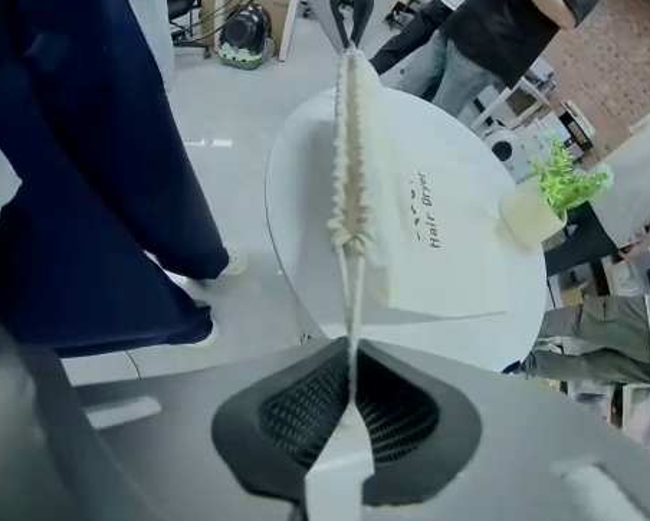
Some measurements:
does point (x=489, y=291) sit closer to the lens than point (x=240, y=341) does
Yep.

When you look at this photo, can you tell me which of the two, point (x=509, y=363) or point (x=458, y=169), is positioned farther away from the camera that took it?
Point (x=458, y=169).

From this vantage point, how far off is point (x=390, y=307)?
About 6.9 inches.

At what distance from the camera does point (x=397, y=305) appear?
About 7.0 inches.

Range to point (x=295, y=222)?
About 7.3 inches.

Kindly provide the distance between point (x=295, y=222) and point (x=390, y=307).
About 4.2 inches.

